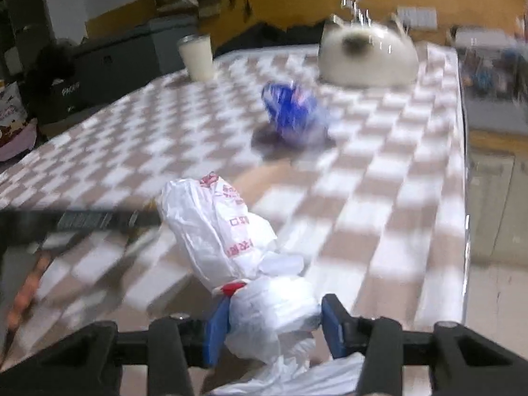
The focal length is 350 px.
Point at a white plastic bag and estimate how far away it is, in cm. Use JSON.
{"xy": [224, 240], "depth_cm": 14.2}
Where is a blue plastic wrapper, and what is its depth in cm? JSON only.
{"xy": [300, 121], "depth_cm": 35.4}
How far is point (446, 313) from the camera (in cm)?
17.7
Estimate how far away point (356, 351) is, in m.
0.096
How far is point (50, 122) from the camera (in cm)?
179.9
